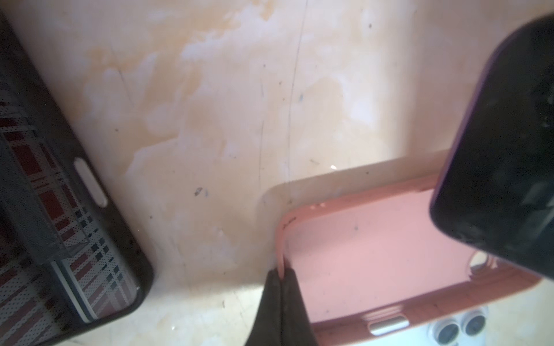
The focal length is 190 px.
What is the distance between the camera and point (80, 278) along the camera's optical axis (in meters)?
0.076

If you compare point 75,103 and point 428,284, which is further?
point 428,284

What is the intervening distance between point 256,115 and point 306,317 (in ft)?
0.233

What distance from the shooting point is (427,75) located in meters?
0.087

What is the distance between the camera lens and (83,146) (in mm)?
74

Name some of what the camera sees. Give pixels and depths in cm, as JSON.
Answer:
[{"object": "pink case", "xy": [374, 254], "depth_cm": 10.2}, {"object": "phone", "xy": [503, 164], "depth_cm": 6.0}]

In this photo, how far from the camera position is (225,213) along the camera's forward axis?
88mm

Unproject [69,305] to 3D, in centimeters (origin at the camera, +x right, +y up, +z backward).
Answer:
(-8.5, -5.0, -7.8)

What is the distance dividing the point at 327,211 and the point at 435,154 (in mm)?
60

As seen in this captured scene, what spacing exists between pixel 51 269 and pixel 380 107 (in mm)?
146

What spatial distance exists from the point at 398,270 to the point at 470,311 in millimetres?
54

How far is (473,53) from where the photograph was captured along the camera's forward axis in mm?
88

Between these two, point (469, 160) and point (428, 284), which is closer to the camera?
point (469, 160)

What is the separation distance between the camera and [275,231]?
0.093 meters

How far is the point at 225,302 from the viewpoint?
0.320 feet

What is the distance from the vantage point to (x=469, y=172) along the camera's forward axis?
6.7 cm

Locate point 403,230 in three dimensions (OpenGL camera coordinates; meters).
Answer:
(0.063, -0.029, -0.101)
